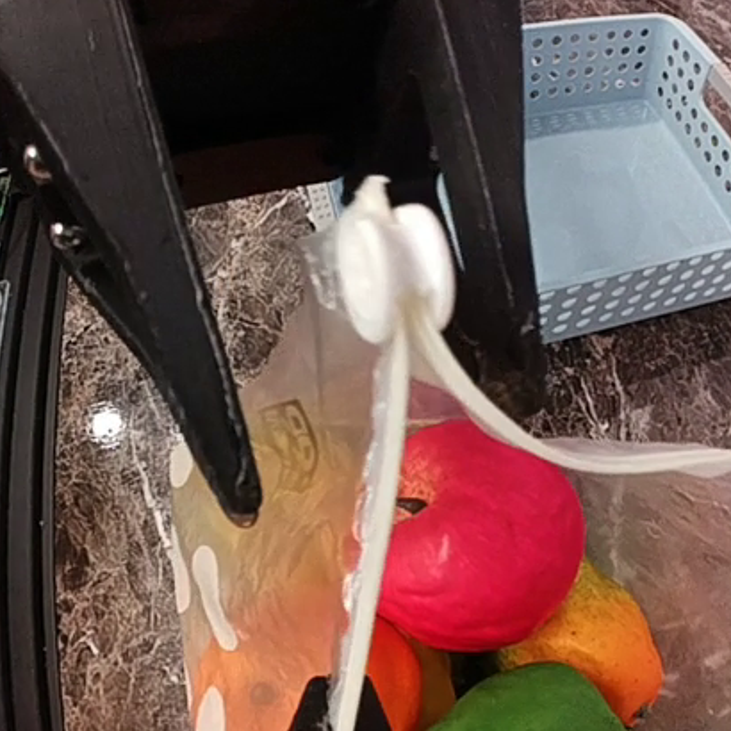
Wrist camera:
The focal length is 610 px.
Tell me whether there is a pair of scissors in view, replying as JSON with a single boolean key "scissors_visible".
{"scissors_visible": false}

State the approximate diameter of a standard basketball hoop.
About 46 cm (18 inches)

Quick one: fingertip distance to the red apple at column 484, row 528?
7.6 cm

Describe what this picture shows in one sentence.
A black gripper reaches over a clear drawstring bag of colourful fruit-like items on a dark marbled surface, with a light blue perforated basket nearby.

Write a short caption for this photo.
Gripper above a bag of colourful fruit

